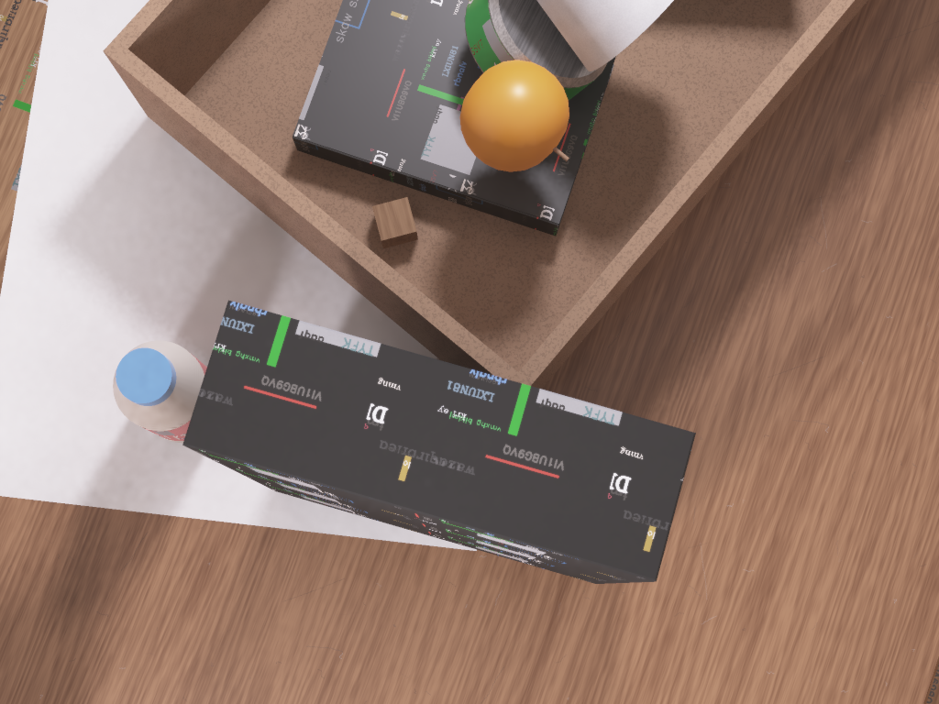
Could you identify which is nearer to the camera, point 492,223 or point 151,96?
point 151,96

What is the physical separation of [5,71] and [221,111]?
803 mm

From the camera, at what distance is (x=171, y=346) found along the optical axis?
86.1 cm

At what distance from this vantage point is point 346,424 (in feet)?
2.081

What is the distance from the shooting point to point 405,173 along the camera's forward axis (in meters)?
0.935

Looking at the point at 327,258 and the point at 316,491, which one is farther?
the point at 327,258

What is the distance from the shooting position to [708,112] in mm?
970

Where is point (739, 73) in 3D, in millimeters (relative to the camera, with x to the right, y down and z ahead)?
(170, -175, 974)

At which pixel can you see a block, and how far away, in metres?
[395, 223], 0.937 metres

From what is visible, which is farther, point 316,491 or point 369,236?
point 369,236

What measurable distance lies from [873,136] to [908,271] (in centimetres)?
8.9

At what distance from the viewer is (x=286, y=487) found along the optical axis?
0.793 meters

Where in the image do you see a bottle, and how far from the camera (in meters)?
[159, 388], 0.825 meters

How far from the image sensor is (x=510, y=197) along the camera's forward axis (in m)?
0.932

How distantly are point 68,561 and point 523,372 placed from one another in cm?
31.2

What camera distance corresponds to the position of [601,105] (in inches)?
38.21

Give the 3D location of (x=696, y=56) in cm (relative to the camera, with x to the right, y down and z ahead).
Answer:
(14.3, -18.6, 97.5)

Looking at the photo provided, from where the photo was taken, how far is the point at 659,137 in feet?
3.174

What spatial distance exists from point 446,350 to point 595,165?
0.167 metres
